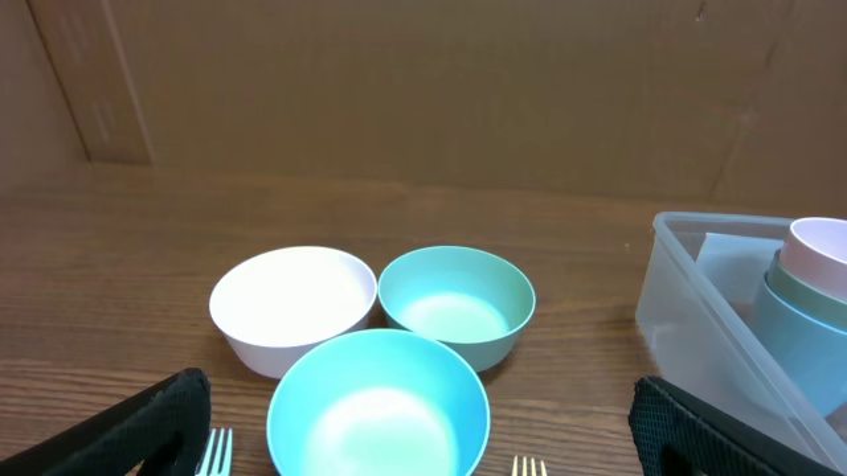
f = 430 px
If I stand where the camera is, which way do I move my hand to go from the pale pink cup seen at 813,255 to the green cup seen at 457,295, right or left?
left
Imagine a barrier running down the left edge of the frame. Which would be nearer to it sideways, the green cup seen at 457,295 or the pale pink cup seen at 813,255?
the green cup
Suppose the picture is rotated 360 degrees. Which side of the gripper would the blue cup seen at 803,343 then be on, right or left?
right
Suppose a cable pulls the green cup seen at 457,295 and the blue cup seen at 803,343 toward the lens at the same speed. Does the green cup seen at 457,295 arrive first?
no
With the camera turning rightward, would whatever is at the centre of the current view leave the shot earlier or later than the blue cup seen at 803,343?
earlier
